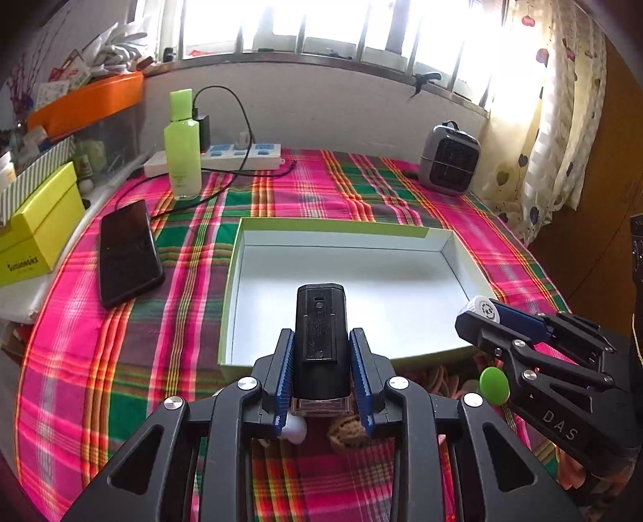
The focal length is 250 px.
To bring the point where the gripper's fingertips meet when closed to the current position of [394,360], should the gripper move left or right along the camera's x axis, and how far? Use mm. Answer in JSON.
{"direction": "right", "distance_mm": 46}

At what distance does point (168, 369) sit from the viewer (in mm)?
148

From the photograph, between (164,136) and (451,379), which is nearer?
(451,379)

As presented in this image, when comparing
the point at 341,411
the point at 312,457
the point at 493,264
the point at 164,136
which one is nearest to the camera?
the point at 341,411

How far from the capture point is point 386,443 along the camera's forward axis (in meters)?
0.135

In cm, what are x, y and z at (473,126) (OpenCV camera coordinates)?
(45.9, -44.5, 54.8)

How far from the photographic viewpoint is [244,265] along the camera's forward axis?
22.6cm

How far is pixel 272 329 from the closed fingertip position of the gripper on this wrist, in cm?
6.8

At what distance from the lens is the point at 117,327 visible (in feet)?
0.517

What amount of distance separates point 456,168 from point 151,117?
2.250ft

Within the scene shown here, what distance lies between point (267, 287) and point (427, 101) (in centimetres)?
63.2

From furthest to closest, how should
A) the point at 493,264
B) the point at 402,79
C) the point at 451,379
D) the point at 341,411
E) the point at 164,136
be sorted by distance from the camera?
the point at 402,79, the point at 493,264, the point at 164,136, the point at 451,379, the point at 341,411

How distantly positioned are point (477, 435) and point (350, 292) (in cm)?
17.8

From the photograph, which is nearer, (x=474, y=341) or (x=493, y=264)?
(x=474, y=341)

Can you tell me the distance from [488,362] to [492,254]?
0.202m

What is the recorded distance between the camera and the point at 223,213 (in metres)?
0.281

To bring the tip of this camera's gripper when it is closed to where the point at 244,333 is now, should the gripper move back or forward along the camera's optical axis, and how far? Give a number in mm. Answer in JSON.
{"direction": "forward", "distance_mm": 48}

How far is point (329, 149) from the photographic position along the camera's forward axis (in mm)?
564

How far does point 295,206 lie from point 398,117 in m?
0.446

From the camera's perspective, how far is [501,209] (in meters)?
0.618

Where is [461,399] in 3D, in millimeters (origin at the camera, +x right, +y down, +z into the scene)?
(46, 42, 64)

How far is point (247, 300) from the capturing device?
200 mm

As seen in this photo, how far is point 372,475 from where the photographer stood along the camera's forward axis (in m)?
0.118

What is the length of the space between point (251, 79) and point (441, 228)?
0.501m

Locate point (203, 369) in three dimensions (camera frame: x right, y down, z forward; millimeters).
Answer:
(-85, 69, 154)

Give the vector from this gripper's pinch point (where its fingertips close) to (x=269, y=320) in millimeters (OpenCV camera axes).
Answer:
(-41, 3, 61)

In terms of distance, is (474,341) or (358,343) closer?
(358,343)
